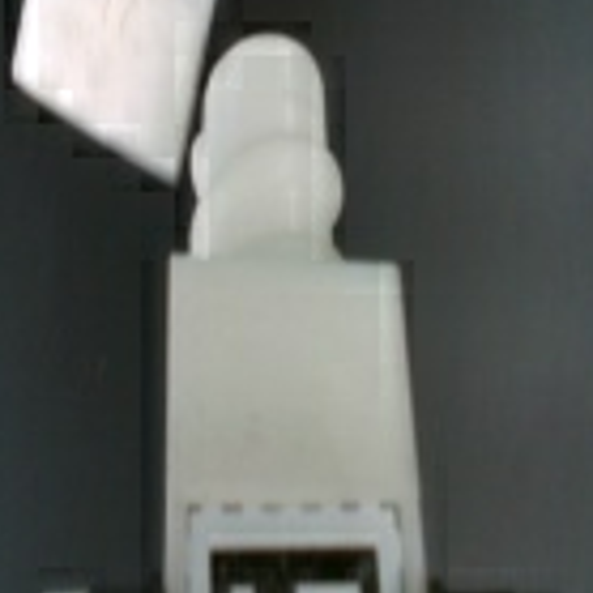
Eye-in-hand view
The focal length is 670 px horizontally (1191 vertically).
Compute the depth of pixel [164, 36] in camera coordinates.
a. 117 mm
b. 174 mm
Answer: a. 117 mm
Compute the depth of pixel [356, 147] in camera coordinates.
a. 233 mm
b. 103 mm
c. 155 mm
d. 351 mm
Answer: c. 155 mm
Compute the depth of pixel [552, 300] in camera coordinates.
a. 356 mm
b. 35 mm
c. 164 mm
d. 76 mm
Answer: c. 164 mm
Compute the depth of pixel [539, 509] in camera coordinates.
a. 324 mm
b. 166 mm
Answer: b. 166 mm
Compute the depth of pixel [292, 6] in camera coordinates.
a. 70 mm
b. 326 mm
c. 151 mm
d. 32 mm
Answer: c. 151 mm
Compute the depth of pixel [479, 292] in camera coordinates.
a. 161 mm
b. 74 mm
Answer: a. 161 mm
